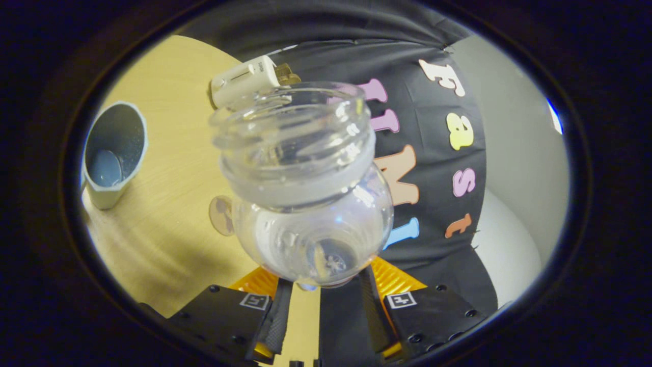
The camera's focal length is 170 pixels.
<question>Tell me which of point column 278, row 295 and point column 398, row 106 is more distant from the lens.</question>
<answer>Point column 398, row 106</answer>
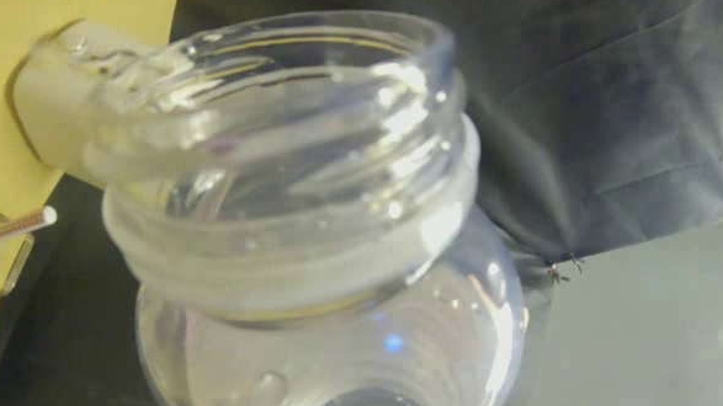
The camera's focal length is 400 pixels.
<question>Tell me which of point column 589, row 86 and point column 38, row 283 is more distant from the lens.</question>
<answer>Point column 589, row 86</answer>
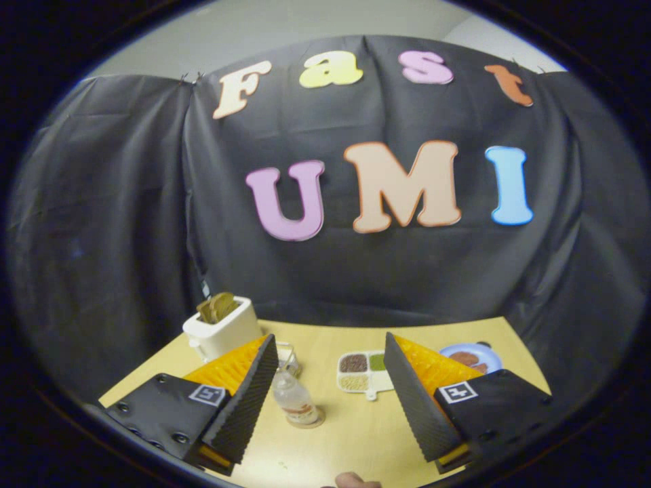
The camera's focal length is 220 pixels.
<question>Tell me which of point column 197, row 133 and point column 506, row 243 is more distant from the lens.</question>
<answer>Point column 197, row 133</answer>
